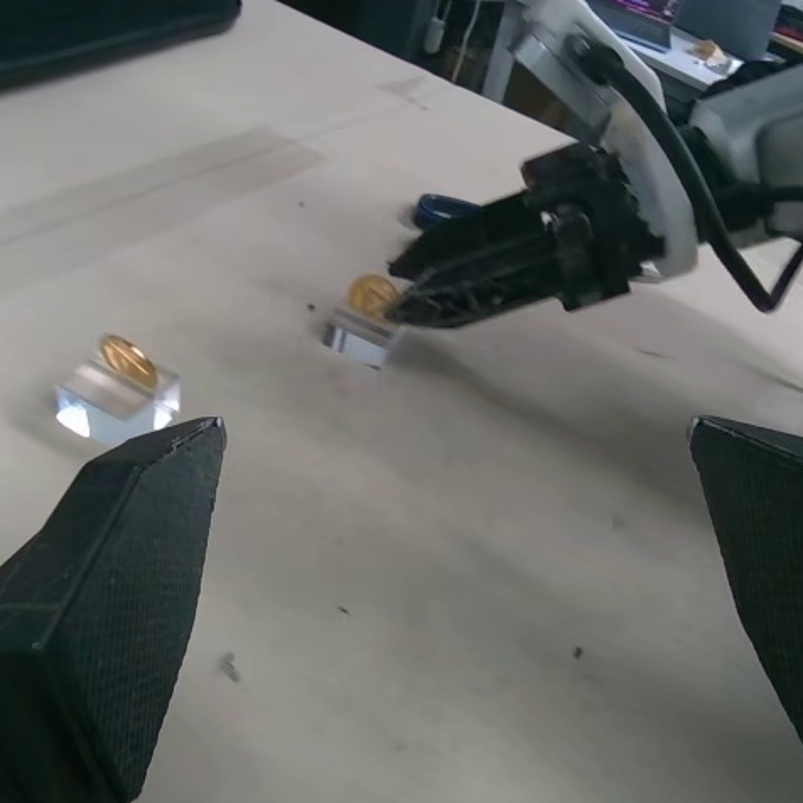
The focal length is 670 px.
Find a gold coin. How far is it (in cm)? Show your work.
Location: (129, 361)
Edges: (102, 344), (156, 377)
Size in pixels = √((156 - 102)² + (377 - 344)²) = 63 px
Real size ≈ 2.4 cm
Depth = focal length · real size / size in pixels = 670 · 2.4 / 63 = 25.5 cm
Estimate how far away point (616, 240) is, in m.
0.241
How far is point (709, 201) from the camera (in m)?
0.227
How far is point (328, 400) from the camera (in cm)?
27.0
